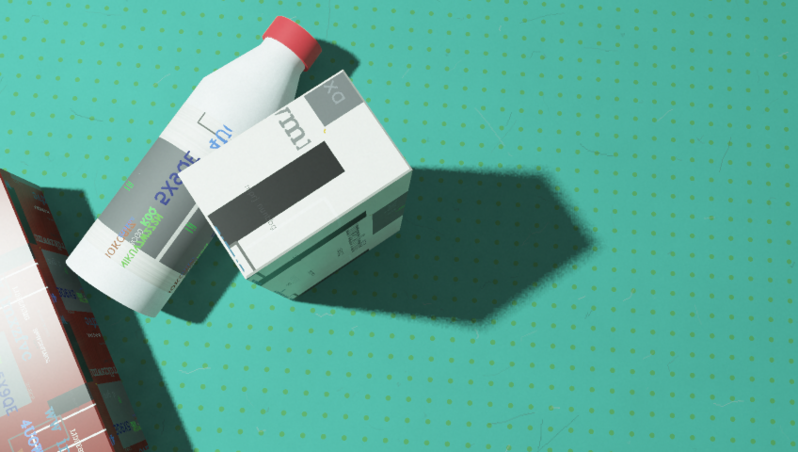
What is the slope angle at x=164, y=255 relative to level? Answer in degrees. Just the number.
43

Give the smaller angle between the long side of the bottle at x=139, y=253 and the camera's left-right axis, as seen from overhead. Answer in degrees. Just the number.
56

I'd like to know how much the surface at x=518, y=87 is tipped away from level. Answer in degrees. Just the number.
0

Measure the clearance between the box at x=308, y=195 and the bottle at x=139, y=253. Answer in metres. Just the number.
0.009

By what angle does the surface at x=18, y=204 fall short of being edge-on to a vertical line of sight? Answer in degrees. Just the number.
1

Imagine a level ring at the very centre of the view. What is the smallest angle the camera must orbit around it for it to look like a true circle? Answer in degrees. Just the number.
9

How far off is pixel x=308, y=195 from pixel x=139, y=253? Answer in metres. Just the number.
0.133

